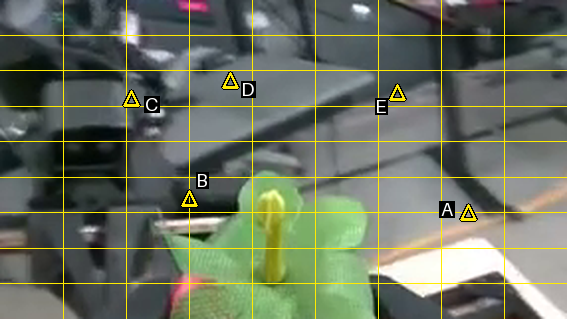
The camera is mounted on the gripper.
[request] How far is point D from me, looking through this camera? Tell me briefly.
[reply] Approximately 1.59 m.
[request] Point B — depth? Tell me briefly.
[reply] Close to 0.37 m.
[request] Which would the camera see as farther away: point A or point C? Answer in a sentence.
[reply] It would be point A.
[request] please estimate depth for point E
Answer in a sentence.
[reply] That's 4.38 m.
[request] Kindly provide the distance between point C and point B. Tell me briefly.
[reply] roughly 0.07 m
